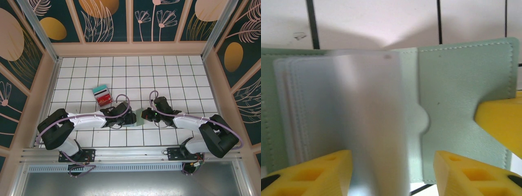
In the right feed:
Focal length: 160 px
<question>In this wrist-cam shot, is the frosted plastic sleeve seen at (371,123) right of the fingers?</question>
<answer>no</answer>
